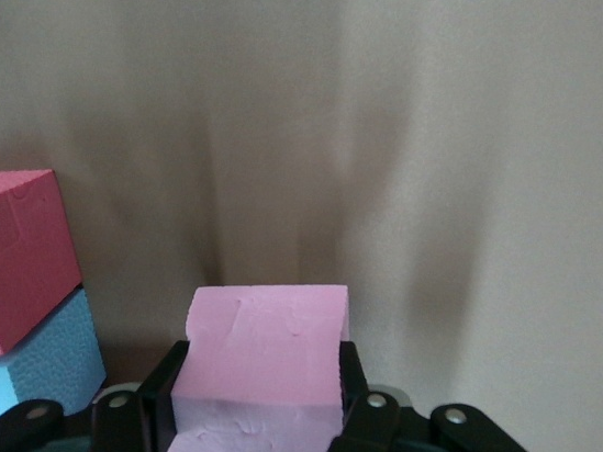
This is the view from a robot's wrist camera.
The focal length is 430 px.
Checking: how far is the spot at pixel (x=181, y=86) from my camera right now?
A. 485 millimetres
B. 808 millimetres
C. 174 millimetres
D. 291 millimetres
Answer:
C
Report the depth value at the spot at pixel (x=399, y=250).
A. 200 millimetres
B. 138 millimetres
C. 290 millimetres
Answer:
A
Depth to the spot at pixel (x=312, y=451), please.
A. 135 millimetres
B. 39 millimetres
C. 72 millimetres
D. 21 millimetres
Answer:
A
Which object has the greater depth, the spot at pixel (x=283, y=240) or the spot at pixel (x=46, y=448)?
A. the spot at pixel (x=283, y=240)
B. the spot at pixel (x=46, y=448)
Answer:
A
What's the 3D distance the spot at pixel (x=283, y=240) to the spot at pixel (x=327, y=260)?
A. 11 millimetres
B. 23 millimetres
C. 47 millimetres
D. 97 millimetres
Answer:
B
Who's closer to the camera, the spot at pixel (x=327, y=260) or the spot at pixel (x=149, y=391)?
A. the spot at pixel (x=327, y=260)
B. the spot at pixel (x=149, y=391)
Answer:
B
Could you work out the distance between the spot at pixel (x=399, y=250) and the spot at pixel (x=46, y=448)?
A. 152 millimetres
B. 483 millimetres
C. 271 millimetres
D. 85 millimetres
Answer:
A
